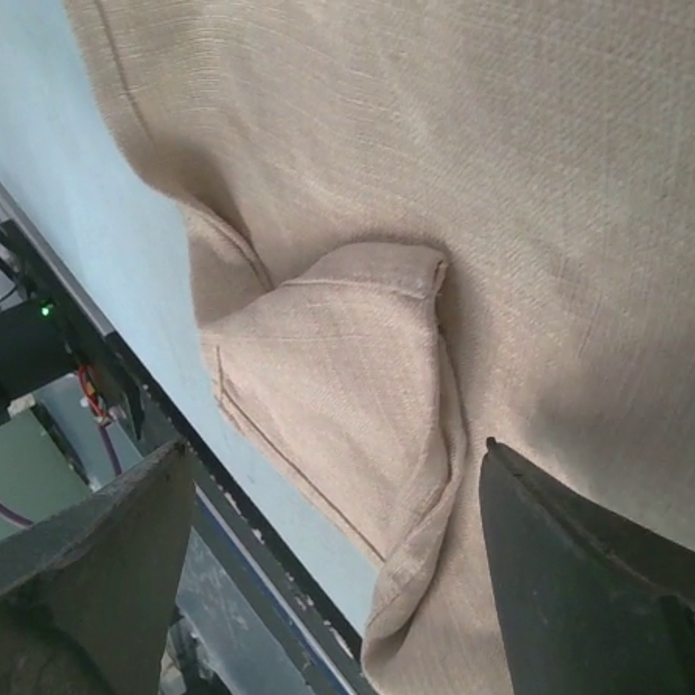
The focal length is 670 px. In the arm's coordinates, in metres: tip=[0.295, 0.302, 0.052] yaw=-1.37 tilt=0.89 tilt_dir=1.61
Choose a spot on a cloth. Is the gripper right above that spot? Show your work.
Cloth: at (688, 174)
Going straight down, the gripper lands at: (428, 391)
Offset right in the picture: about 0.035 m
Offset up in the picture: about 0.068 m
Picture right, in the arm's axes = (cos(yaw), sin(yaw)) = (cos(-1.37), sin(-1.37)) = (0.199, -0.980)
Picture up, in the arm's axes = (-sin(yaw), cos(yaw)) = (0.980, 0.199)
Move = offset right * picture right + offset up * picture up = 0.035 * (0.199, -0.980) + 0.068 * (0.980, 0.199) = (0.074, -0.021) m
Goal = tip + move = (0.295, 0.302) + (0.074, -0.021) = (0.369, 0.281) m
Distance to move = sqrt(0.074^2 + (-0.021)^2) = 0.077 m
Lined up (within 0.02 m)? 0.077 >= 0.02, so no
